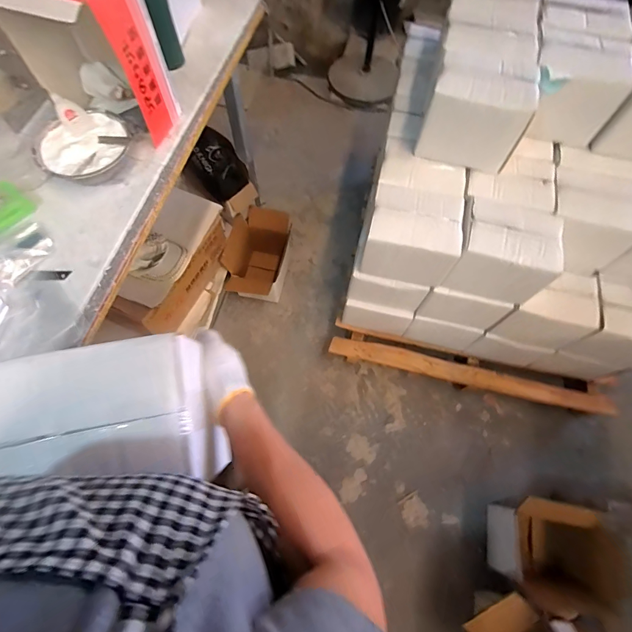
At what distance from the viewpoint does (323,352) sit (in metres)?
1.370

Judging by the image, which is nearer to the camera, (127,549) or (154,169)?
(127,549)

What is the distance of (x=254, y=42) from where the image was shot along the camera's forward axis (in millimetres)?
2177

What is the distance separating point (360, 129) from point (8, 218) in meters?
1.648

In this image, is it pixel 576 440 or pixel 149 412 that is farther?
pixel 576 440

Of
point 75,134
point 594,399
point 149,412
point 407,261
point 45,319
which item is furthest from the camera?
point 594,399

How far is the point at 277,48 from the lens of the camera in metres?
2.104

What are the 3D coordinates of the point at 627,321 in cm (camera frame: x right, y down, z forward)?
(86.0, 1.6, 98.3)

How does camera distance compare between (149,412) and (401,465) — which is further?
(401,465)

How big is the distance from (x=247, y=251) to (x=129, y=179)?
0.768m

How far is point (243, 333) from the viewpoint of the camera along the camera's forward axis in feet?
4.602

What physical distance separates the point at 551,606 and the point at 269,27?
9.626 ft

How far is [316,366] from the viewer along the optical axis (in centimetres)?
135.7

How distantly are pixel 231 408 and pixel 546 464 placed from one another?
1.280m

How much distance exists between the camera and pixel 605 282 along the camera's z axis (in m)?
1.037

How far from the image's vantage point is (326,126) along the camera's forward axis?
1.882 meters

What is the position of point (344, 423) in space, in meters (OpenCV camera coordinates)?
(0.103, 0.391, 1.291)

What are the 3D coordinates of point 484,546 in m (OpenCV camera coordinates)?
(0.517, 0.711, 1.096)

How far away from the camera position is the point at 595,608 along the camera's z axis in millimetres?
899

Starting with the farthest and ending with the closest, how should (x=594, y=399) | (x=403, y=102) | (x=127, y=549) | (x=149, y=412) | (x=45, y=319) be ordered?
(x=594, y=399)
(x=403, y=102)
(x=45, y=319)
(x=149, y=412)
(x=127, y=549)

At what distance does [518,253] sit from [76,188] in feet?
3.066

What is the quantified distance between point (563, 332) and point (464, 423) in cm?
46.5

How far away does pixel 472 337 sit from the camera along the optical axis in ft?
3.832
